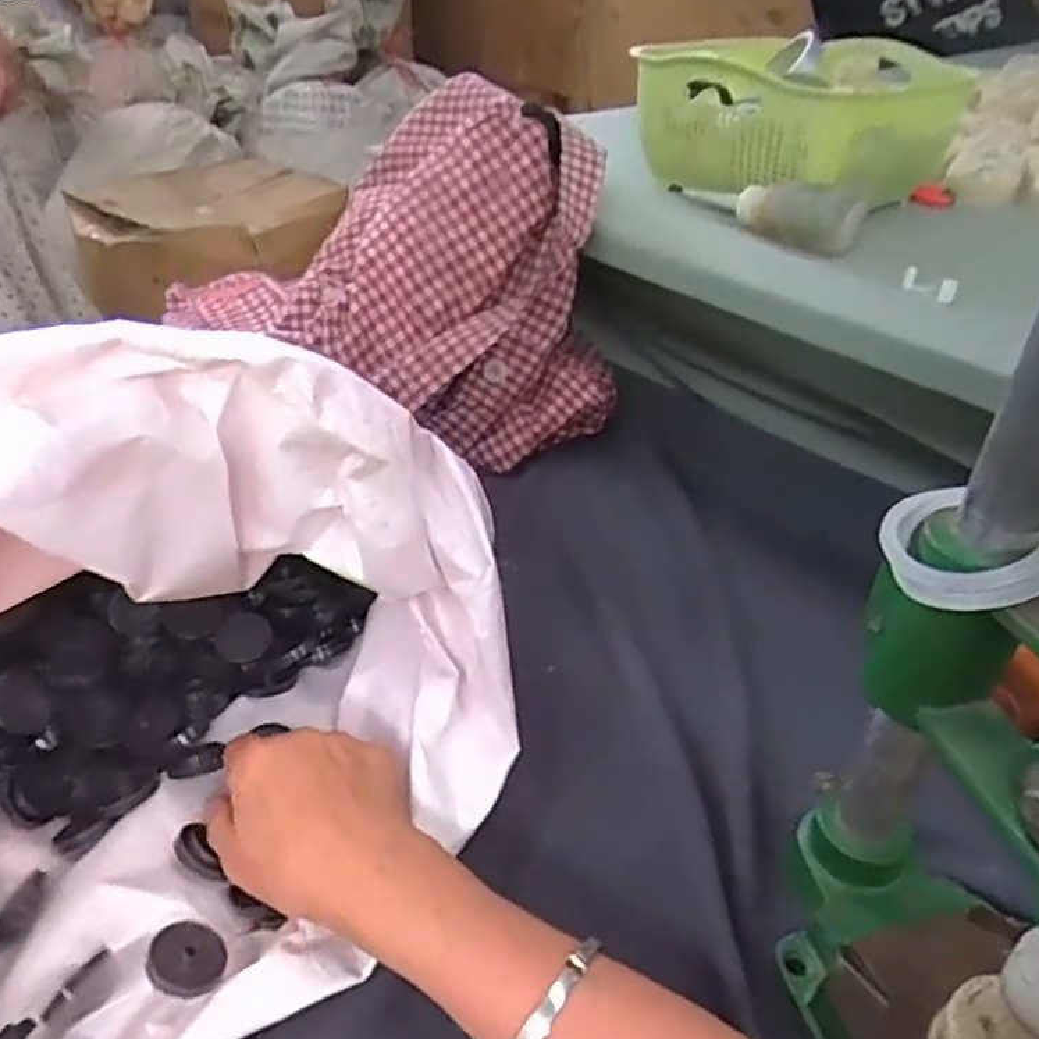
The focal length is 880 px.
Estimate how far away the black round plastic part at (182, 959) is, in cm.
38.1
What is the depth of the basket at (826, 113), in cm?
76.0
